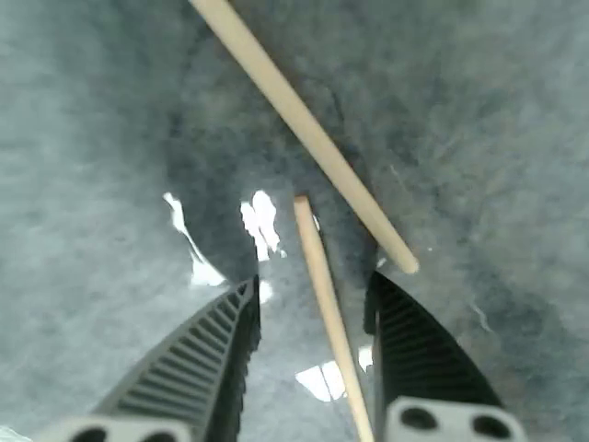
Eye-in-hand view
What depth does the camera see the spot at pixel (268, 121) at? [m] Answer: Somewhere near 0.099 m.
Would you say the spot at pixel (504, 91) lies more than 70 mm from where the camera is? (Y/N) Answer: Y
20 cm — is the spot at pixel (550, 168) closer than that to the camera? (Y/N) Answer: Y
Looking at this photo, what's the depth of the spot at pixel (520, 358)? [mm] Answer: 153 mm.
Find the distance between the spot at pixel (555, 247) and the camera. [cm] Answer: Roughly 12.7 cm from the viewpoint.
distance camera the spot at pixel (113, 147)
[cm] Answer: 9.9 cm or so.
